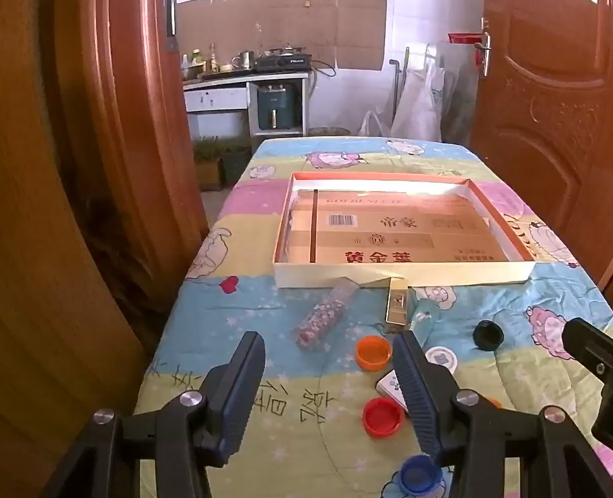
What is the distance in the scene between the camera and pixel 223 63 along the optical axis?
1.910m

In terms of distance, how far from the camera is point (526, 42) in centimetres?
60.6

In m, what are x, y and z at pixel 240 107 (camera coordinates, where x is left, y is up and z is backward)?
(0.401, 0.837, -1.677)

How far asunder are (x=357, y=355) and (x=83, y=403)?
0.234 metres

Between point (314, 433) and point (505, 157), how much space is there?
105.0 centimetres

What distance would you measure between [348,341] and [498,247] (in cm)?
25.3

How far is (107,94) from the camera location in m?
0.198

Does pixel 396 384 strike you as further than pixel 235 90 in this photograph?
No

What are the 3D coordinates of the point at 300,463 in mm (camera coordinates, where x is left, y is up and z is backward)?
(7, -148, -177)

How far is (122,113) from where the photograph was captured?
0.221 metres

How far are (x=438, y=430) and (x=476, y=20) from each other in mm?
2612

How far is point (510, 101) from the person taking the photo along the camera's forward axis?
0.779 metres

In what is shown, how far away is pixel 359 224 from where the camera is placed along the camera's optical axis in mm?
401

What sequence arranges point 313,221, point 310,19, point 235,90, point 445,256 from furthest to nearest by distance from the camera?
point 310,19
point 235,90
point 313,221
point 445,256

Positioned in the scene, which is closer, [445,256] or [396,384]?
[396,384]

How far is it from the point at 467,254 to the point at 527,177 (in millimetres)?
663

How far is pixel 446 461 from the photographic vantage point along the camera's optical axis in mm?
58

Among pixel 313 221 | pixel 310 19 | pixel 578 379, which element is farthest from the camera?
pixel 310 19

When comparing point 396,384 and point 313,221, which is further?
point 313,221

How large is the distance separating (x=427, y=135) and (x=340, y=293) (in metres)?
1.467

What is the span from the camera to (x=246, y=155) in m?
1.923

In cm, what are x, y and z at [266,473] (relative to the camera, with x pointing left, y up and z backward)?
(3.1, -15.3, -17.1)

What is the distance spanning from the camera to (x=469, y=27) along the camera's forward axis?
1.615 m
